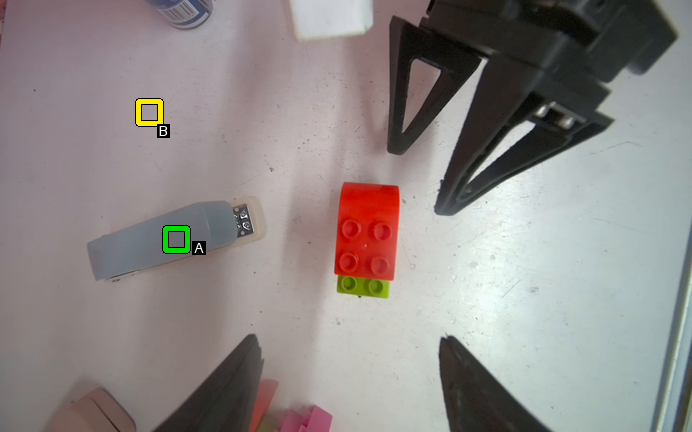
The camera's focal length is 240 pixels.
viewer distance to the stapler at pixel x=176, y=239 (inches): 7.0
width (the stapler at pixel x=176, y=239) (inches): 1.3
